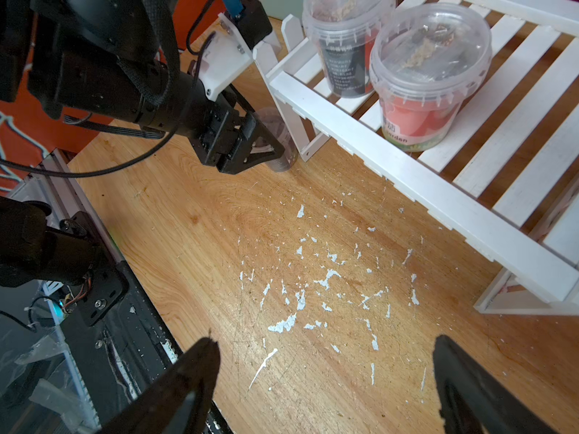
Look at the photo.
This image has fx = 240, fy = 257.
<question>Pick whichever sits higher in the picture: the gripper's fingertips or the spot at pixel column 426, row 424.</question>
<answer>the gripper's fingertips</answer>
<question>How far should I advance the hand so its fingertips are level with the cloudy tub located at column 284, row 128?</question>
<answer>27.8 cm</answer>
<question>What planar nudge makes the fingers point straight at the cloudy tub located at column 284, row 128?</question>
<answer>left: 5.5 cm, then up: 3.5 cm</answer>
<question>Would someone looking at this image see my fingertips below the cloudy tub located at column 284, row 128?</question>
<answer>yes</answer>
